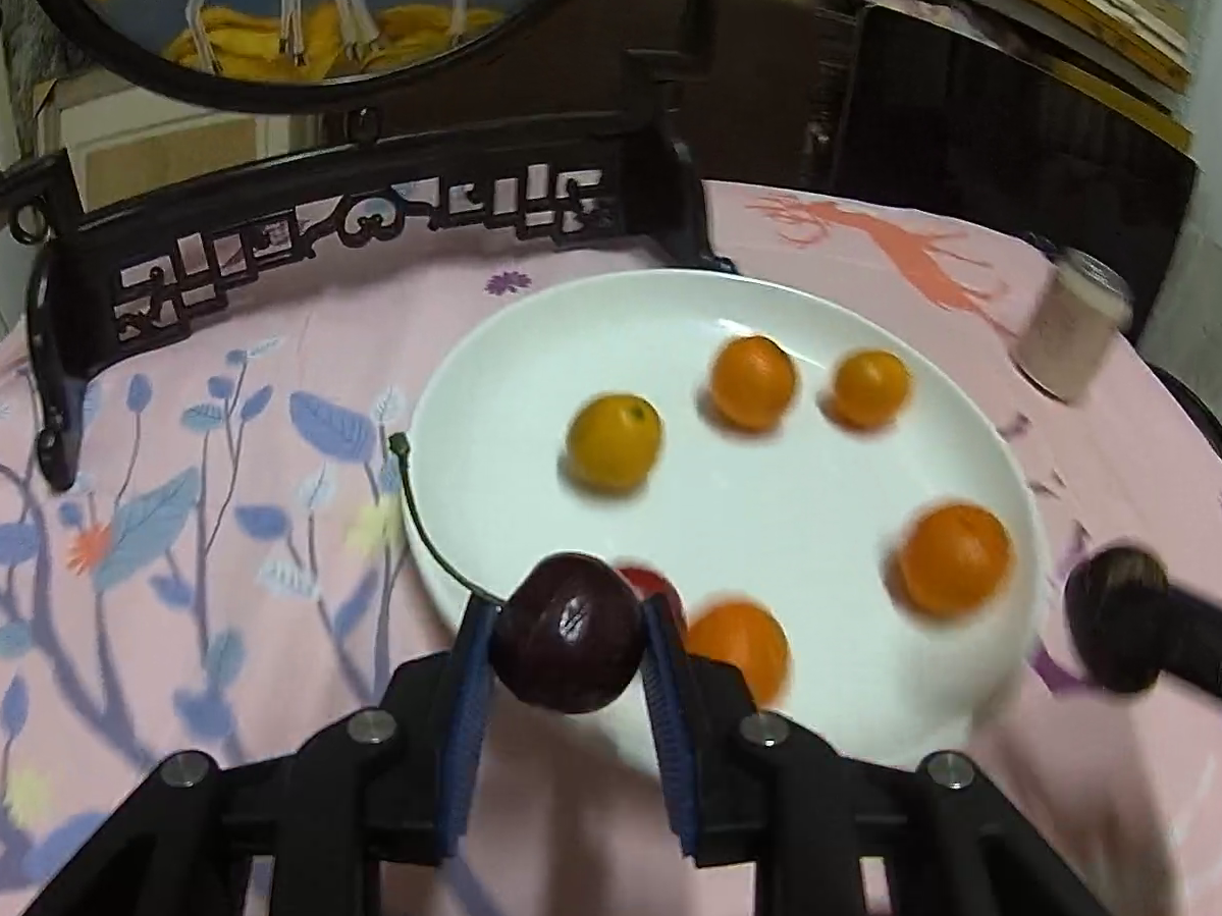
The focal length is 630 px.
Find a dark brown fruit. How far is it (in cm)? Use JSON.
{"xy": [567, 638], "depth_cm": 10.2}
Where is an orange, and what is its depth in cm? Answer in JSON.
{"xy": [958, 550], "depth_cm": 18.7}
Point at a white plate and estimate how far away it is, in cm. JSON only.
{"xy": [794, 518], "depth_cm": 23.8}
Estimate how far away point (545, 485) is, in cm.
24.1
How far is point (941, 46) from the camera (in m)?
0.731
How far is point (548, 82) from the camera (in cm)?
89.8
